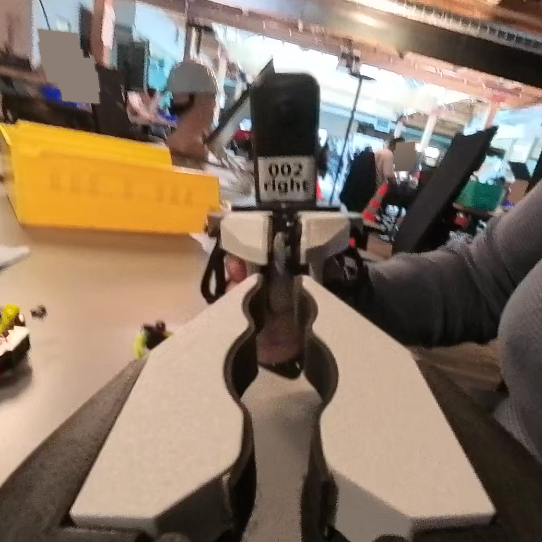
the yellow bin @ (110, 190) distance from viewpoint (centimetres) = 61.6
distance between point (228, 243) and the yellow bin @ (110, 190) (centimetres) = 47.4
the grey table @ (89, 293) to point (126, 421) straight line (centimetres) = 37.5
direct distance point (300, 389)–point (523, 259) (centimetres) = 22.7
